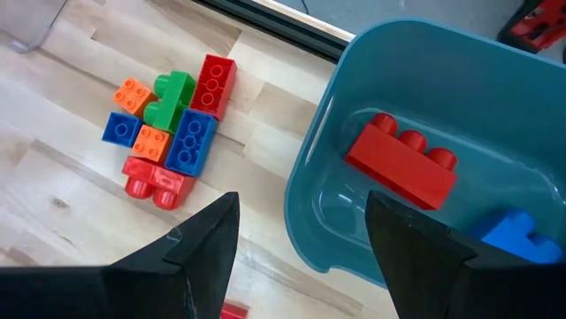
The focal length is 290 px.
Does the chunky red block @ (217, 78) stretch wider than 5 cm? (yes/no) No.
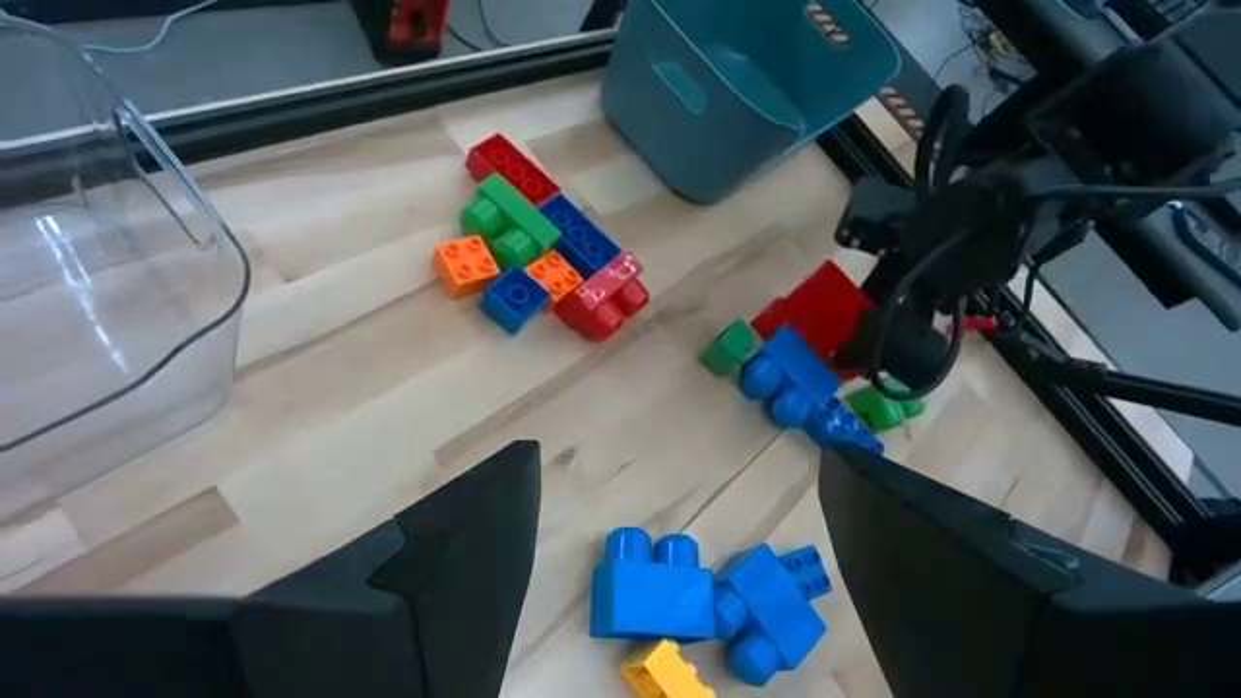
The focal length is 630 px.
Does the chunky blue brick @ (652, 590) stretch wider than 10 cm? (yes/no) No.
